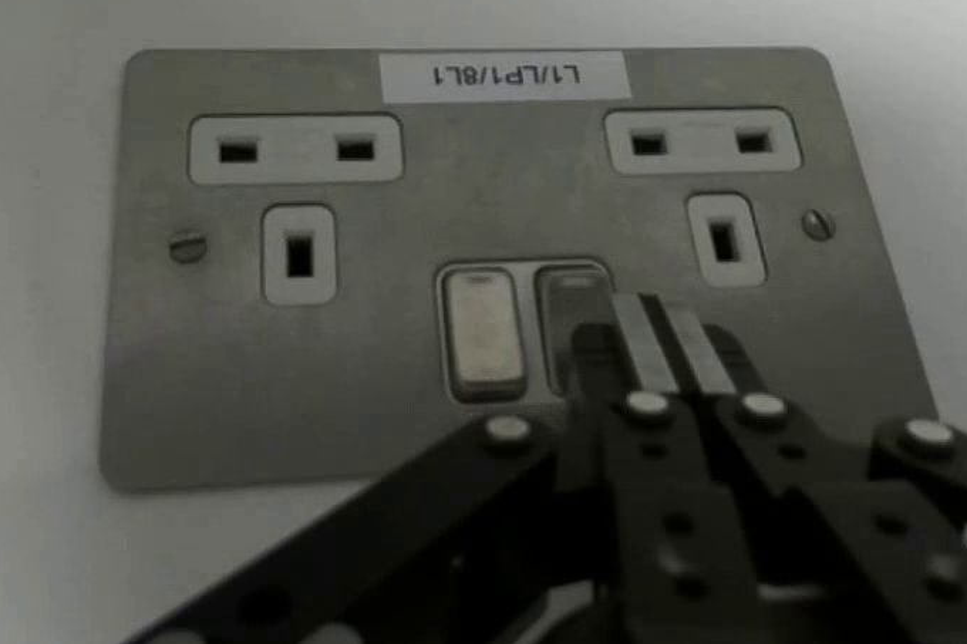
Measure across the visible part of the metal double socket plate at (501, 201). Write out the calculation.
Physical size ≈ 14.7 cm
Edges: (109, 271), (891, 269)
Apparent size = sqrt((891 - 109)^2 + (271 - 269)^2) = 782 px
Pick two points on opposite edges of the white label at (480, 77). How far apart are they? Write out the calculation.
Physical size ≈ 5.1 cm
Edges: (381, 79), (627, 75)
Apparent size = sqrt((627 - 381)^2 + (79 - 75)^2) = 246 px
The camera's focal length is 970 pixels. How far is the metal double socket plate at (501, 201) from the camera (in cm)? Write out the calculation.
Depth = focal length * physical size / apparent size = 970 * 14.7 / 782 = 18.2 cm
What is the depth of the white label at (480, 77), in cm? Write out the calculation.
Depth = focal length * physical size / apparent size = 970 * 5.1 / 246 = 20.1 cm
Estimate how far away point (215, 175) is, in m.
0.183
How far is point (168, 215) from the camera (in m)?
0.178
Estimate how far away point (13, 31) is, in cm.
19.2
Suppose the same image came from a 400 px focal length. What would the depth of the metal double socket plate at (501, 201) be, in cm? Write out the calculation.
Depth = focal length * physical size / apparent size = 400 * 14.7 / 782 = 7.5 cm
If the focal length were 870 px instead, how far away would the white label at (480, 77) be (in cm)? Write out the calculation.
Depth = focal length * physical size / apparent size = 870 * 5.1 / 246 = 18.0 cm
